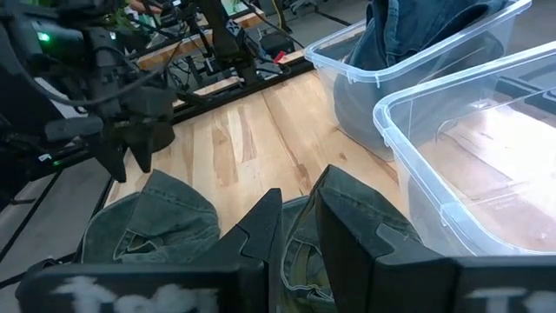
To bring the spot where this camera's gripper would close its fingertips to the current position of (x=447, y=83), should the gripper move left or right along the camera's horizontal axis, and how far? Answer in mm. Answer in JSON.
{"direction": "right", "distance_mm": 148}

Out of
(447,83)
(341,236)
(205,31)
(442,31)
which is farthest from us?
(205,31)

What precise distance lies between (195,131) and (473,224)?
0.609m

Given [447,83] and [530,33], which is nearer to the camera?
[447,83]

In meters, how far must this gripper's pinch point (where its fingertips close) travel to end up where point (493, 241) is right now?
0.104

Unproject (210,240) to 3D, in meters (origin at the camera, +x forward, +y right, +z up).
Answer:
(0.371, -0.087, -0.111)

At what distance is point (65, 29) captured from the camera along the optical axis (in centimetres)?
32.6

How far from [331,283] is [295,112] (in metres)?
0.529

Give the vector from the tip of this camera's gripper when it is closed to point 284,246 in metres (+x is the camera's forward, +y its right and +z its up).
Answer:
(0.208, -0.002, -0.083)

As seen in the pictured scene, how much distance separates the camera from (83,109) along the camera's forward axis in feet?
1.134

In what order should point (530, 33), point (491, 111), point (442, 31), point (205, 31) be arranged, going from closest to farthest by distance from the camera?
point (442, 31), point (491, 111), point (205, 31), point (530, 33)

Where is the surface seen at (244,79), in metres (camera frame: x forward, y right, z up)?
(0.735, -0.084, 0.196)

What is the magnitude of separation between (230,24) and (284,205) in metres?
0.480

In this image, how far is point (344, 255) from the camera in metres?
0.076

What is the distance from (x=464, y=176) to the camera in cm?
35.1

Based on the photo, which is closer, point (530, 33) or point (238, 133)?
point (238, 133)

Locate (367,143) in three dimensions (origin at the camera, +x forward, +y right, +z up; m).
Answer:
(0.436, 0.140, 0.018)

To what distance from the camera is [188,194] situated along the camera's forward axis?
1.391ft

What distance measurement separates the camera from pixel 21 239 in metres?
2.157

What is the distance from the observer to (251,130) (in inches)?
23.52

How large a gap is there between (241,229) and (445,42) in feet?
1.148

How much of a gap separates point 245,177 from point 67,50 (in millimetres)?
293

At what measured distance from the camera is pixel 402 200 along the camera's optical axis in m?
0.353

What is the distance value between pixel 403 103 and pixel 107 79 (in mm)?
352

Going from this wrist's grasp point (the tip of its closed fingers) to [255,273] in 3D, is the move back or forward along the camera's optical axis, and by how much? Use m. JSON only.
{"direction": "back", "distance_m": 0.060}

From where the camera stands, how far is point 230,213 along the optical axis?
0.427 m
